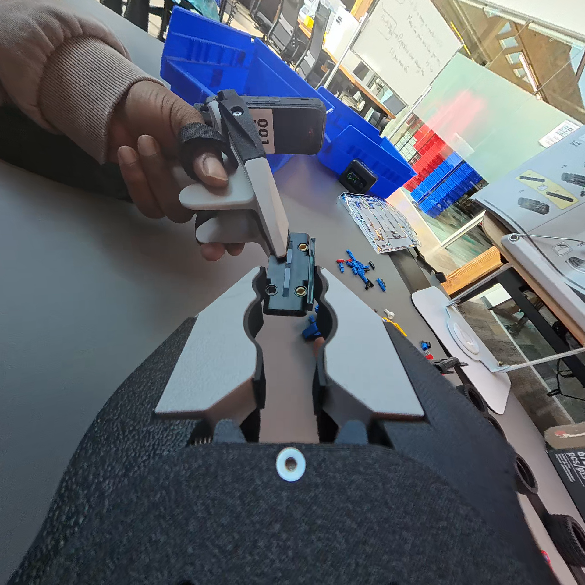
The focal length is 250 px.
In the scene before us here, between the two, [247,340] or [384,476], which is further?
[247,340]

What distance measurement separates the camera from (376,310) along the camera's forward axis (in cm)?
35.9

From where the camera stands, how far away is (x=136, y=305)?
0.18 metres

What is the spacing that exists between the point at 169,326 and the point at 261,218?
0.357ft

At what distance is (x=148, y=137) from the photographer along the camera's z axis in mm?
170

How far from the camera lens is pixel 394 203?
3802 mm

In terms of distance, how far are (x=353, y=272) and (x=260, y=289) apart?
0.29 metres

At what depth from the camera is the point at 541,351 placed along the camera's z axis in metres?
3.28

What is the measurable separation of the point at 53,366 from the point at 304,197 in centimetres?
40.4

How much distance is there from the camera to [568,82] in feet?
10.64

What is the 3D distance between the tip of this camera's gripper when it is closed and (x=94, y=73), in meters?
0.20

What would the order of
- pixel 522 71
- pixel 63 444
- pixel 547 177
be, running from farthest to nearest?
pixel 522 71, pixel 547 177, pixel 63 444

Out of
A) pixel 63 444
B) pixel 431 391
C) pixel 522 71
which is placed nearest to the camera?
pixel 431 391

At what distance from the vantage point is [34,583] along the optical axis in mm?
39

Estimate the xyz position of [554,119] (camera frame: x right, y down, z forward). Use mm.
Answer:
(3296, -2179, 3092)

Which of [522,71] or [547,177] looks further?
[522,71]

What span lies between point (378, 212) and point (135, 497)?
60.5cm

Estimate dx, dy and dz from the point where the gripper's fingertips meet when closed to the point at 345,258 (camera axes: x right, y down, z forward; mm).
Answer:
(86, -40, 245)

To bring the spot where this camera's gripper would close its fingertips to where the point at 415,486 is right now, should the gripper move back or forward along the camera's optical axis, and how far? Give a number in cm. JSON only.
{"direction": "back", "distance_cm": 10.6}

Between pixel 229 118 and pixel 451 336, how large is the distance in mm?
466

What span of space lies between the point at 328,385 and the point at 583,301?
0.43 m

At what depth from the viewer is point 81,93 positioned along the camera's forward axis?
0.17 meters

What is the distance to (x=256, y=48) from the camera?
1.686 ft

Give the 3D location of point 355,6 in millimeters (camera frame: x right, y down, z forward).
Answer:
(1040, -4720, 4056)

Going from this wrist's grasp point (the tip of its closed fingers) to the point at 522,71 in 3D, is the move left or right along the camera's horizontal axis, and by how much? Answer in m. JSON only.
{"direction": "right", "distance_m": 3.321}

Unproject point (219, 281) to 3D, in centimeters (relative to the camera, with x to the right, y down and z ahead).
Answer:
(-7.0, -1.1, 23.5)

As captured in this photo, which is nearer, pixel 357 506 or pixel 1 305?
pixel 357 506
